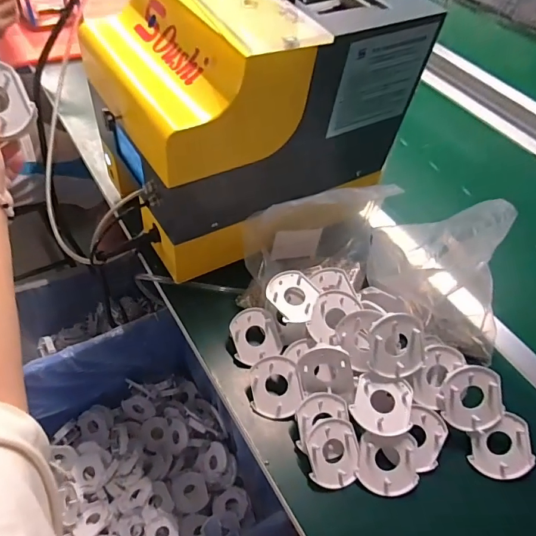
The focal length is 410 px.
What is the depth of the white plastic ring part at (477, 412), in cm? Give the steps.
Edges: (472, 365), (472, 432)
Real span ≈ 7.3 cm
Apparent span = 432 - 365 = 67 px
Distance from the camera = focal length * real span / apparent span = 410 * 7.3 / 67 = 44.7 cm
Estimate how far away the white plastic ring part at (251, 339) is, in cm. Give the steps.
Edges: (243, 309), (256, 363)
Real span ≈ 6.9 cm
Apparent span = sqrt((256 - 243)^2 + (363 - 309)^2) = 56 px
Distance from the camera = focal length * real span / apparent span = 410 * 6.9 / 56 = 50.5 cm
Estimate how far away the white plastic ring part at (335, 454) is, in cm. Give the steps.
Edges: (331, 418), (331, 490)
Real span ≈ 7.7 cm
Apparent span = 490 - 418 = 72 px
Distance from the camera = focal length * real span / apparent span = 410 * 7.7 / 72 = 43.8 cm
